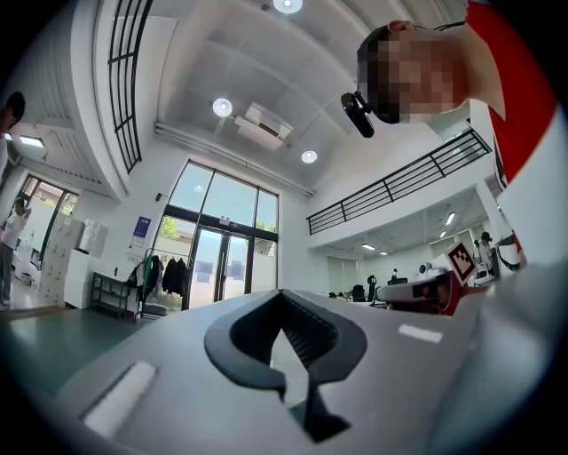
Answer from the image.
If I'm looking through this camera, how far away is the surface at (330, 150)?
5019 mm
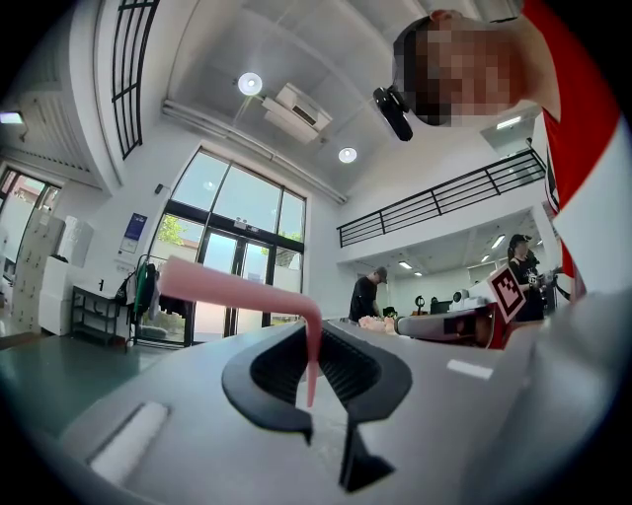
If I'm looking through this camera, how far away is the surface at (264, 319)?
3124 mm
